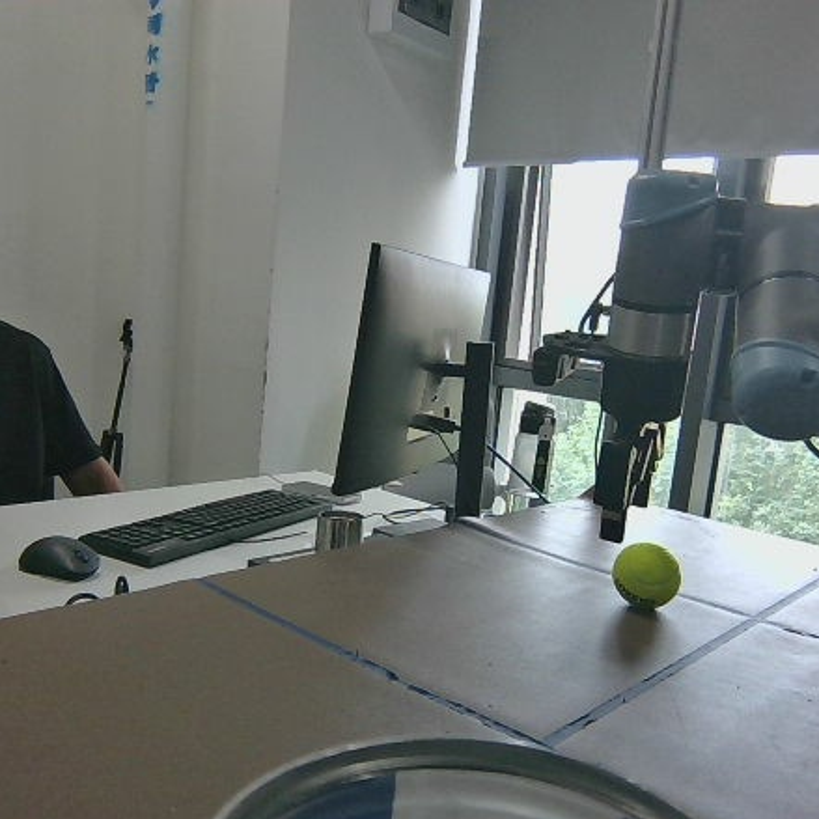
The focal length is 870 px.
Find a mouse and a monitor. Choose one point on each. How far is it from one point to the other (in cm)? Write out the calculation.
Mouse: pixel (62, 558), depth ≈ 110.0 cm
Monitor: pixel (422, 303), depth ≈ 119.7 cm
Gap across the image ≈ 57.0 cm
Depth gap = 119.7 − 110.0 = 9.7 cm
Straight-line distance = √(gap across the image² + depth gap²) = √(57.0² + 9.7²) = 57.8 cm
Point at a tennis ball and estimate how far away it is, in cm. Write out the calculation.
Location: (646, 573)
Edge pixels: (612, 576), (680, 576)
Size in the image = 680 − 612 = 68 px
Physical size ≈ 6.5 cm
Distance = focal length × physical size / size in the image = 870 × 6.5 / 68 = 83.2 cm
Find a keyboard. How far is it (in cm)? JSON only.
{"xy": [148, 541], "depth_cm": 121.8}
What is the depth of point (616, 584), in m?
0.879
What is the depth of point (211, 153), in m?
2.492
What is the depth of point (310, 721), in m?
0.582
